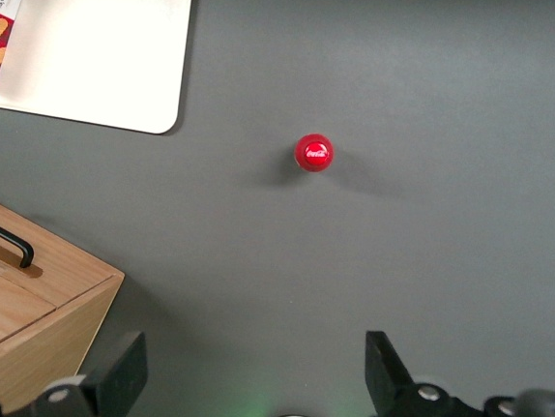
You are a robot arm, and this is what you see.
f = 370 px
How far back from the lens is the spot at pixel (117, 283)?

60.9cm

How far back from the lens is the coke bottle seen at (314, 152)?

43.9cm

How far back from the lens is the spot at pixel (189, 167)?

60.0cm

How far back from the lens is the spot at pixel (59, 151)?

60.6cm

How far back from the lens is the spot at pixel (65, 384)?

10.4cm

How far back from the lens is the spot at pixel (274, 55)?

57.3cm

